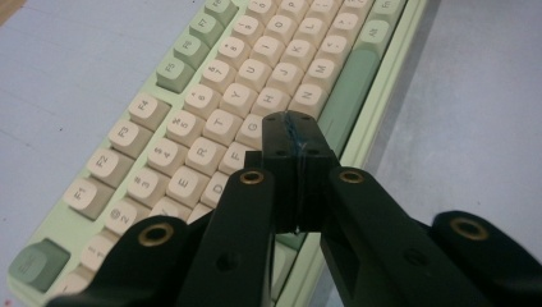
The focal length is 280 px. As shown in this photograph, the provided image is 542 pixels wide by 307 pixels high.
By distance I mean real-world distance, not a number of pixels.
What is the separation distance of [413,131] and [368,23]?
0.069m

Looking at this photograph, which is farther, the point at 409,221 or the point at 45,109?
the point at 45,109

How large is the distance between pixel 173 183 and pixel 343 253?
9.6 cm

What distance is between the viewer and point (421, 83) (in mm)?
174

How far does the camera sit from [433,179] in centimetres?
14.9

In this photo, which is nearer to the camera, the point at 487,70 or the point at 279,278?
the point at 279,278

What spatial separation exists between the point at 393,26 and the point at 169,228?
17.0 cm

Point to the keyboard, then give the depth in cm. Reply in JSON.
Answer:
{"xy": [192, 128], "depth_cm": 15.1}

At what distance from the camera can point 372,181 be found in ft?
0.256

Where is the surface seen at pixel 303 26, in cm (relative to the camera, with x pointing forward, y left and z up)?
(17.1, -2.0, 7.9)

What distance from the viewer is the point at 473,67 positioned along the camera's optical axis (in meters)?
0.172

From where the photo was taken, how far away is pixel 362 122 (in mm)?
148

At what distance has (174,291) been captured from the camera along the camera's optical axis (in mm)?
55

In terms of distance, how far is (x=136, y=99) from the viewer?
16.0cm

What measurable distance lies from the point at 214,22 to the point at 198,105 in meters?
0.061

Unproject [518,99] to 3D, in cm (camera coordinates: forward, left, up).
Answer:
(15.9, -14.2, 3.2)

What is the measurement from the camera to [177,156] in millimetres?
147

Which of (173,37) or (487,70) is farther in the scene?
(173,37)
